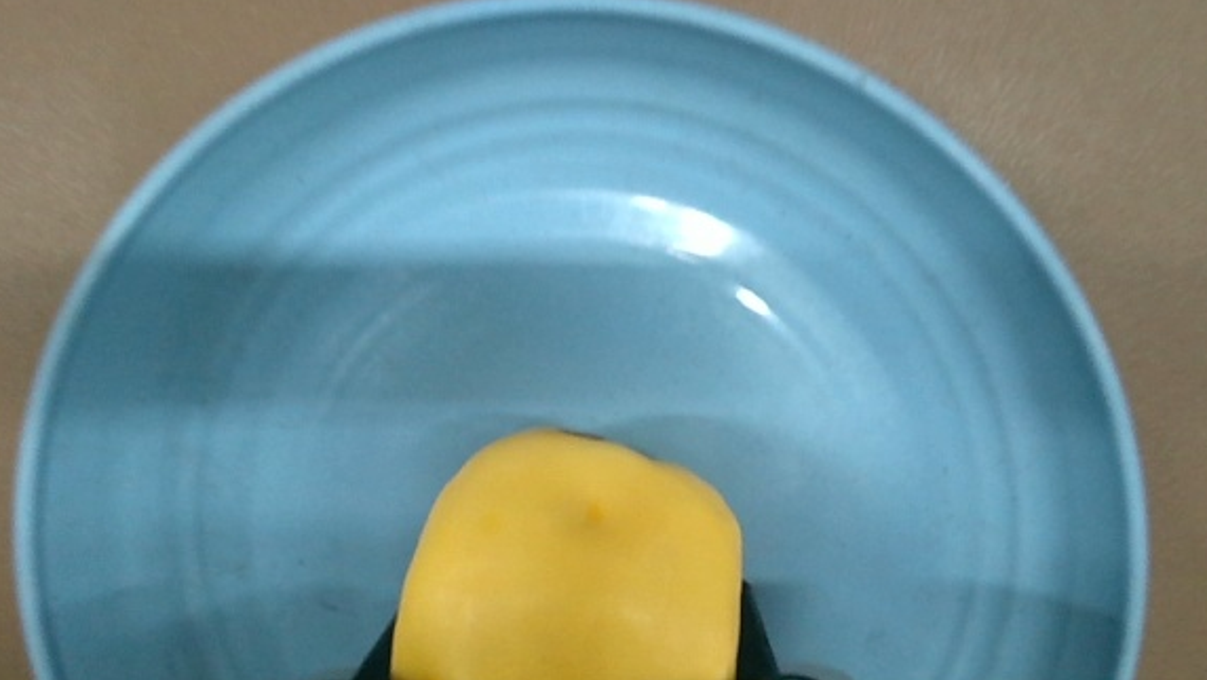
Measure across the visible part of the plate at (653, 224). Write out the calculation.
True size ~ 19.2 cm
Edges: (42, 362), (1120, 393)
Apparent size = sqrt((1120 - 42)**2 + (393 - 362)**2) = 1078 px
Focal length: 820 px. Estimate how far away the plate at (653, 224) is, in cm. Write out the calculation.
Distance = focal length * true size / apparent size = 820 * 19.2 / 1078 = 14.6 cm
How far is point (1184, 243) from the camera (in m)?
0.158
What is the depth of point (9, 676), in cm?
17.8
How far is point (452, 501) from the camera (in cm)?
13.3
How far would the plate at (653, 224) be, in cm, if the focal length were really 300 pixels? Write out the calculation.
Distance = focal length * true size / apparent size = 300 * 19.2 / 1078 = 5.3 cm
